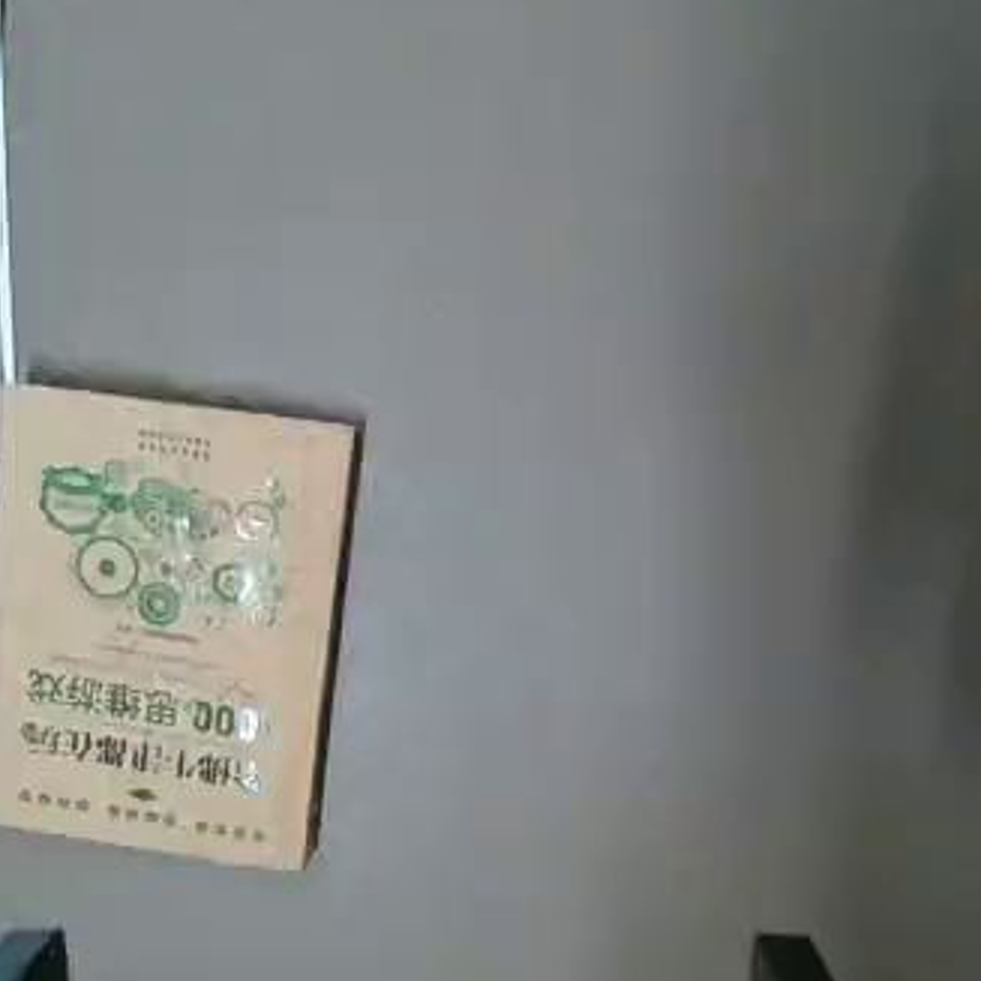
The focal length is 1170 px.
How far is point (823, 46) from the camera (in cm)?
51.7
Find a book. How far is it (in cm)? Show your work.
Position in the image: (169, 535)
Edges: (136, 848), (180, 407)
Size in pixels = sqrt((180 - 136)^2 + (848 - 407)^2) = 443 px
True size: about 22.9 cm
Depth = focal length * true size / size in pixels = 1170 * 22.9 / 443 = 60.5 cm
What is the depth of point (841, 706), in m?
0.581
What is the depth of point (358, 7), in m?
0.525
